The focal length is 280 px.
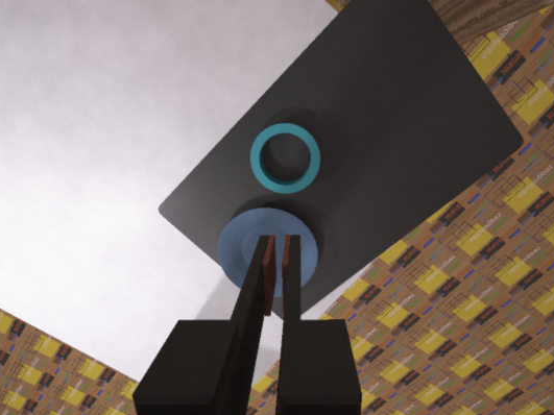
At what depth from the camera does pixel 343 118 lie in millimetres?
402

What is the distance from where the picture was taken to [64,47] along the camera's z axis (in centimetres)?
41.8

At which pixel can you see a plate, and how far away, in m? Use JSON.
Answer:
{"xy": [246, 238], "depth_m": 0.476}

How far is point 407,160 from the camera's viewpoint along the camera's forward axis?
1.346ft

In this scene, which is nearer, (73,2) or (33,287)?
(73,2)

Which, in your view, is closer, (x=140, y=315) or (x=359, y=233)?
(x=359, y=233)

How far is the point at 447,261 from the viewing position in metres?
1.261

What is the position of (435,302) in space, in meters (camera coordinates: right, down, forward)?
(0.800, 0.477, 1.337)

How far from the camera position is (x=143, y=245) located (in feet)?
1.668

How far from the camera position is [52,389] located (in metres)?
1.784

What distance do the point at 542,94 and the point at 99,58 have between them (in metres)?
1.421

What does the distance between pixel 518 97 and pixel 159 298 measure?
54.53 inches

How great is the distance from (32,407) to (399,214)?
251.0 cm

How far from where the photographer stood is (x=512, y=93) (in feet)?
3.330

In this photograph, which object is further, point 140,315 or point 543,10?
point 543,10

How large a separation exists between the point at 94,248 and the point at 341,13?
542mm

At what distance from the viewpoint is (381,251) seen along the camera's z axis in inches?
18.19

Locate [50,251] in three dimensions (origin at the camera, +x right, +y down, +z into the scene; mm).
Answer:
(-395, 79, 532)
